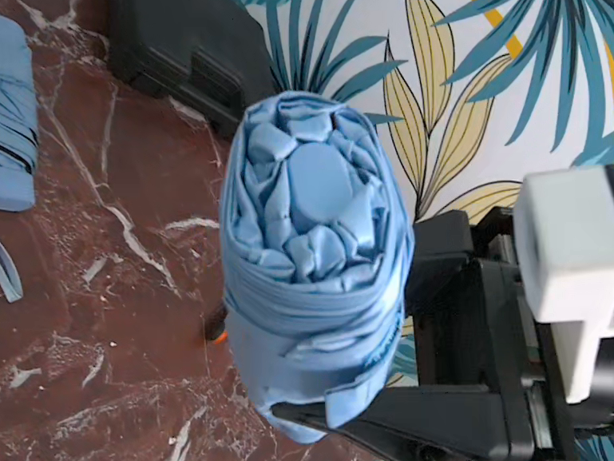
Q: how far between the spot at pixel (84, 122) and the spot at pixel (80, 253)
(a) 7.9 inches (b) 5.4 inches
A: b
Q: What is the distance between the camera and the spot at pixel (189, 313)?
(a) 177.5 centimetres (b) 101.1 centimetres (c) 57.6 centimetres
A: c
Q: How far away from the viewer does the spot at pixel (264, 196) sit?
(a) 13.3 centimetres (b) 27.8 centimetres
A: a
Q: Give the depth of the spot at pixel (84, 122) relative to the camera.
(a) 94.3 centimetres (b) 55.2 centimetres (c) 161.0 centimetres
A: b
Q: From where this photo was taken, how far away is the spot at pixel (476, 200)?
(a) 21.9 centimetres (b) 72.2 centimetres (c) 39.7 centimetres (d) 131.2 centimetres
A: b
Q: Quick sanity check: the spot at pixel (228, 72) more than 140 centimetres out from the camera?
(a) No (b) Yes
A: a
